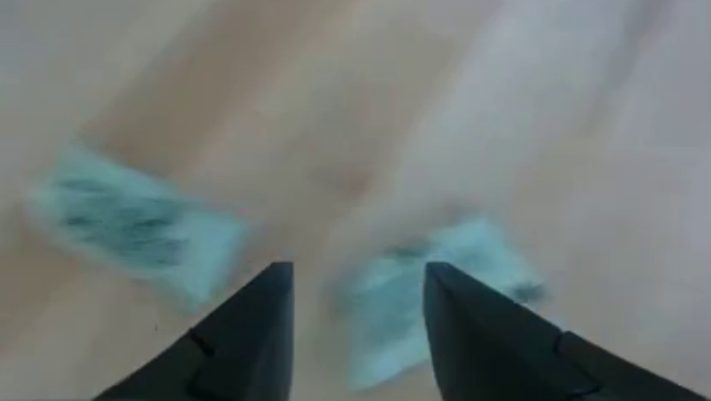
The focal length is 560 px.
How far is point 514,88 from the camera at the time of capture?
18.3 cm

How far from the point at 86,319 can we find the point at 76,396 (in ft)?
0.06

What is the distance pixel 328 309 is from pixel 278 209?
0.03 meters

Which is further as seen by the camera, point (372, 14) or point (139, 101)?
point (372, 14)

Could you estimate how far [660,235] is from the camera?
17.0 cm

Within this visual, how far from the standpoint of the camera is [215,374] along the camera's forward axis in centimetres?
6.3

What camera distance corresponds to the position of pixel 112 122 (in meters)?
0.15

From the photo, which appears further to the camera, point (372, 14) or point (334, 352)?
point (372, 14)

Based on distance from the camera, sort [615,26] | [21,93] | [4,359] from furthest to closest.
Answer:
[615,26], [21,93], [4,359]

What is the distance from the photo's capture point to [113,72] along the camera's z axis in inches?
6.29

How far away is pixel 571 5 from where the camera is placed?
0.20m

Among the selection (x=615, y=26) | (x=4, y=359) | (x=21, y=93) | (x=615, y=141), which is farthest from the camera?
(x=615, y=26)

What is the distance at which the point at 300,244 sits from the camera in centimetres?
14.9

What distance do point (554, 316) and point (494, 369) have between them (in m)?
0.09

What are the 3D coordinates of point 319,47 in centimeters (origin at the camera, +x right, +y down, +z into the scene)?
(-1.2, -4.9, 17.7)

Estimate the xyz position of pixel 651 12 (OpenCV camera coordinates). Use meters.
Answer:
(0.107, -0.068, 0.209)

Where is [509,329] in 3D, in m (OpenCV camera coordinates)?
(0.021, 0.018, 0.078)

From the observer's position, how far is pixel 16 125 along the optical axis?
0.485 ft

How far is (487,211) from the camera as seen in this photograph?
163 mm

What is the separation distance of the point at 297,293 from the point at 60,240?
0.06m

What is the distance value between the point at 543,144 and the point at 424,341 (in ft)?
0.25

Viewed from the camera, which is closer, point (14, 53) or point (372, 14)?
point (14, 53)

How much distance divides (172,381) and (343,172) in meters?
0.10
